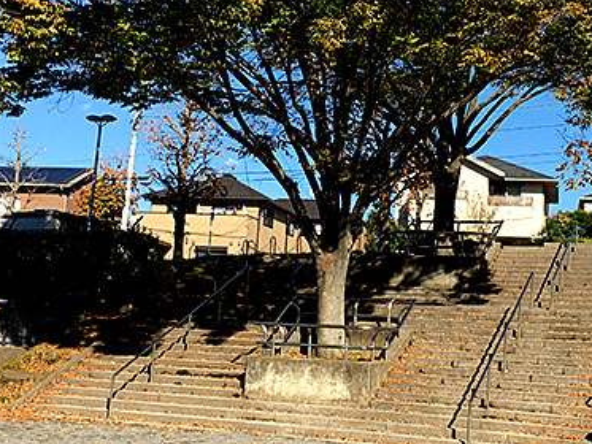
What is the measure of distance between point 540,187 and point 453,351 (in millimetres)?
34609

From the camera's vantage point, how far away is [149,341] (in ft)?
66.5

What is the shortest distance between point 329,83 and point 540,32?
15.2ft

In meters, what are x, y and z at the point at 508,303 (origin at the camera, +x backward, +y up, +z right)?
(-20.24, -2.17, 5.64)

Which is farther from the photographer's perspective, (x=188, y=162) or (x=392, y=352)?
(x=188, y=162)

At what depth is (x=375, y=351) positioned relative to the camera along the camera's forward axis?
56.9 ft

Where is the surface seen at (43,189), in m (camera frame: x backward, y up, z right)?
(-54.33, 2.27, -17.12)

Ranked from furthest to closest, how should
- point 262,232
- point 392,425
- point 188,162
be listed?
point 262,232 > point 188,162 > point 392,425

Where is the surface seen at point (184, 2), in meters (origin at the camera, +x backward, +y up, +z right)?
(-13.59, 3.86, -1.94)

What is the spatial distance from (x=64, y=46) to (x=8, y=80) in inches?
68.1

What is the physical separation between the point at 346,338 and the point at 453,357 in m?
2.44

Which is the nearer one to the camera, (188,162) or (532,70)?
(532,70)

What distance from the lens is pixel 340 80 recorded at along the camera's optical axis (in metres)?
16.0

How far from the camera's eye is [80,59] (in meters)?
14.9

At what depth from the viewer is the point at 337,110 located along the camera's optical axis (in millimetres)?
16627

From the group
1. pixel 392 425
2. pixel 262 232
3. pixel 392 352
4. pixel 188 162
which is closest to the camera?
pixel 392 425

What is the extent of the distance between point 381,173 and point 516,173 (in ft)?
115

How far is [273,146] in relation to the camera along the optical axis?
17.4 metres

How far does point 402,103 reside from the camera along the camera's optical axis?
17379 mm

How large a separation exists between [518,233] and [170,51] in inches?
1467

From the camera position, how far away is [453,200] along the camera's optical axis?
24875 millimetres

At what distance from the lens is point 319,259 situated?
17.3 metres
